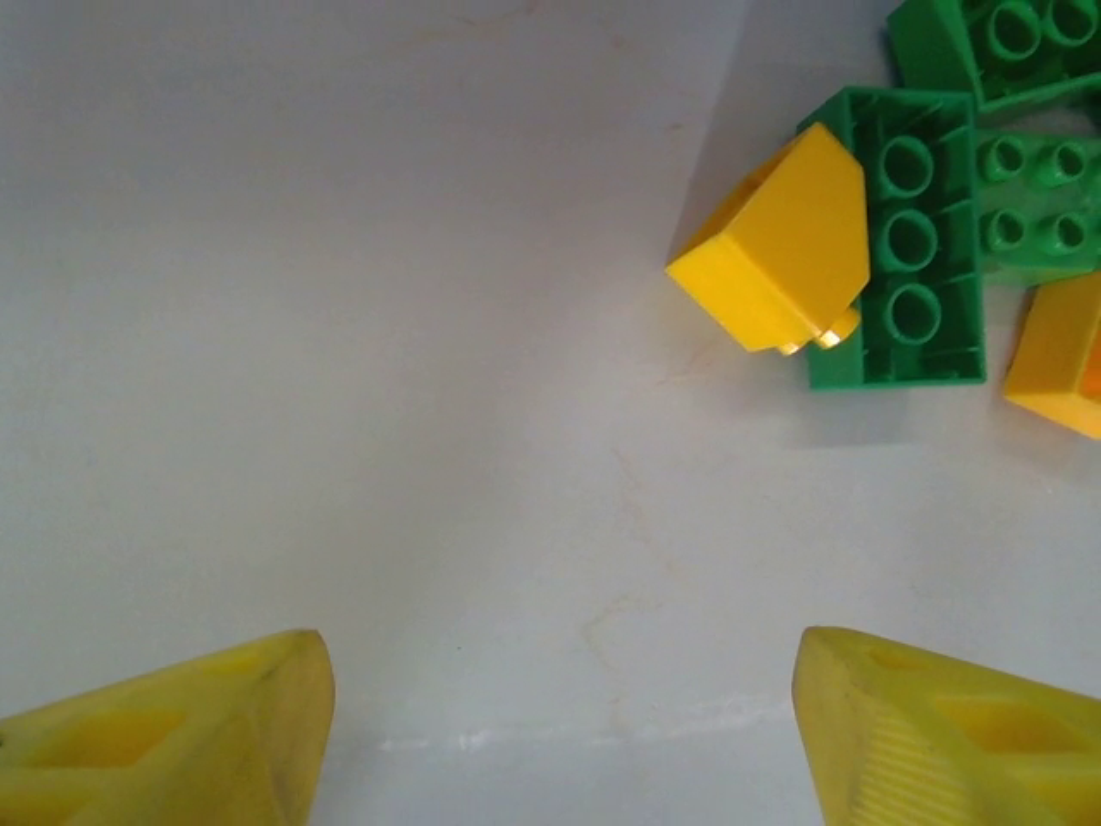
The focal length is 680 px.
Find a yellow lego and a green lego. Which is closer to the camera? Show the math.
Yellow lego: at (769, 262), depth ≈ 12.8 cm
Green lego: at (904, 241), depth ≈ 14.8 cm
Comparison: 12.8 < 14.8
Closer: yellow lego
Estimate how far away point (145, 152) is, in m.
0.137
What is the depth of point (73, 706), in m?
0.071
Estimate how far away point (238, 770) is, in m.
0.069
